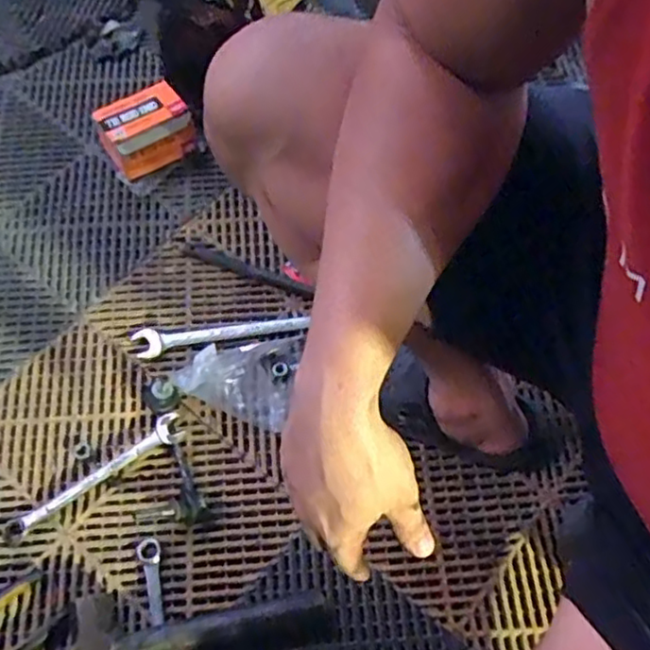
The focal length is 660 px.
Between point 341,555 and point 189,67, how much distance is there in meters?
0.736

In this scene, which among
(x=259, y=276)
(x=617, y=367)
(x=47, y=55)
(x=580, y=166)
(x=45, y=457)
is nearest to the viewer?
(x=617, y=367)

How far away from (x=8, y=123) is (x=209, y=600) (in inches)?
30.36

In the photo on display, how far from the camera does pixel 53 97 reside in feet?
3.425

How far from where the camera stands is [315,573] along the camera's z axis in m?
0.727

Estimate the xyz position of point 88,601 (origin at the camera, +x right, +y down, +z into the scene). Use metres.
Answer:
(-0.243, 0.284, 0.662)

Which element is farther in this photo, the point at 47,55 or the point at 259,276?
the point at 47,55

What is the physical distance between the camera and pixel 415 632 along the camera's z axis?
2.304ft

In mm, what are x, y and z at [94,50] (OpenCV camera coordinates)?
(-369, -438, 1079)

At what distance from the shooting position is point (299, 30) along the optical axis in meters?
0.462

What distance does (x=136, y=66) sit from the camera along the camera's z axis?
3.552ft

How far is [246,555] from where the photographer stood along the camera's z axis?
73.7cm

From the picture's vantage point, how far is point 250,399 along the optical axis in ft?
2.645

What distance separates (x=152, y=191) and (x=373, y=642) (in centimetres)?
66.3

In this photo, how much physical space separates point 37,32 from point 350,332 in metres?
0.989

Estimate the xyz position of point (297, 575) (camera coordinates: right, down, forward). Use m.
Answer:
(-0.031, 0.280, 0.726)

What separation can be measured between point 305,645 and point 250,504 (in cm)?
16.3

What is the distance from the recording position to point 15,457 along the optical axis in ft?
2.556

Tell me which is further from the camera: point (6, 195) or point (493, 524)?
point (6, 195)

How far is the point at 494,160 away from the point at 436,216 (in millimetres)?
51

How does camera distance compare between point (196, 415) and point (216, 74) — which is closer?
point (216, 74)

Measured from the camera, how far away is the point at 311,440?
0.420m

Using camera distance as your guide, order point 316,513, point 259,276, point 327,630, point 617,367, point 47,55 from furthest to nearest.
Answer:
1. point 47,55
2. point 259,276
3. point 327,630
4. point 316,513
5. point 617,367
